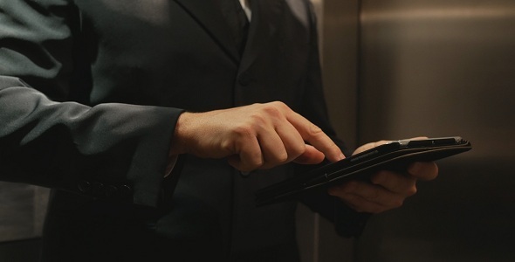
**Looking at this picture, how long is the tablet computer seen at [364, 166] in centimeters? Format: JSON**
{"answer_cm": 23.0}

